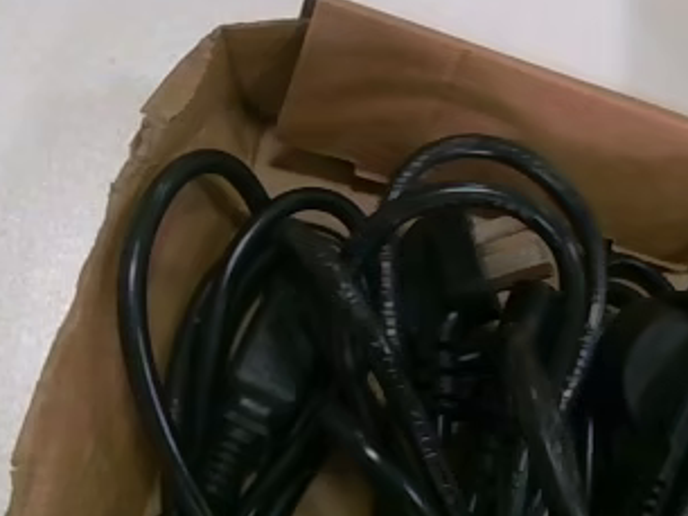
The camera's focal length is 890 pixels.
Input: What's the depth of point column 271, row 237 in this frame?
Output: 9.9 inches
Input: What is the distance between the camera and point column 82, row 253?
Output: 10.5 inches
Input: Compute the depth of point column 655, row 449 in camera coordinates.
Output: 8.8 inches
Input: Give the 3D distance separating point column 242, row 467 and point column 82, row 253.
Output: 3.2 inches
Input: For the log: distance between point column 253, row 499 and point column 409, row 70?
Output: 4.8 inches
Input: How far does point column 242, row 467 lie from the point of view of this shot?
Output: 9.1 inches
Input: How far off is point column 409, row 70 from whoever took this picture?
Output: 9.7 inches
Input: Estimate the distance between the camera and point column 253, row 499.
Output: 9.0 inches
